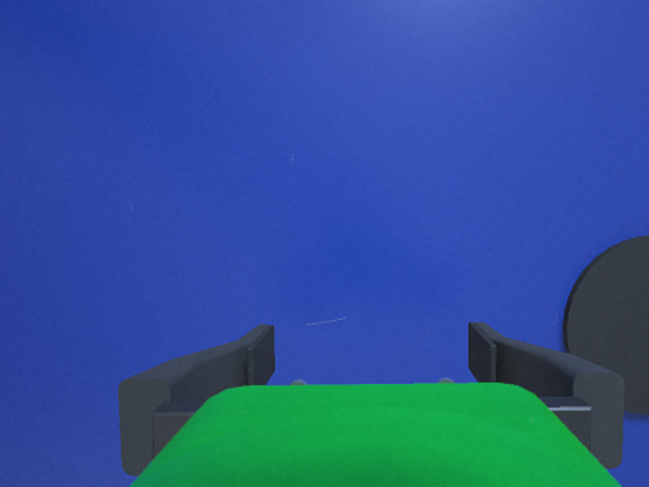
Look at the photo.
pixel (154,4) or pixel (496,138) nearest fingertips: pixel (496,138)
